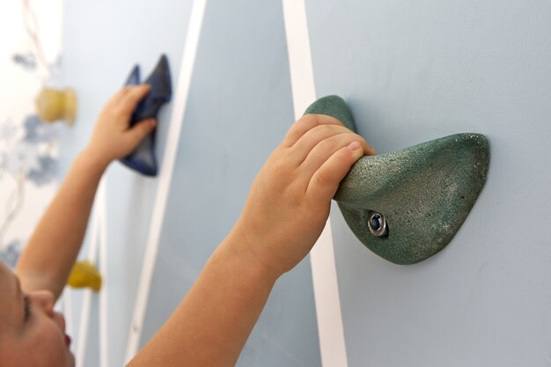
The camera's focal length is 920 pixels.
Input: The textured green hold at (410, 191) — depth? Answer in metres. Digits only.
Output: 0.667
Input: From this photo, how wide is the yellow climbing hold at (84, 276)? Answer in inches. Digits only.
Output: 1.6
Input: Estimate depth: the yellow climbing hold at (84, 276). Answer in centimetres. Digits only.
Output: 120.9
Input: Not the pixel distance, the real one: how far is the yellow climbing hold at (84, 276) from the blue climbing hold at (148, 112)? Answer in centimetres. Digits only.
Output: 29.6
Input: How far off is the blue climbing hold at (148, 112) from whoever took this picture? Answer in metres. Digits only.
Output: 1.022
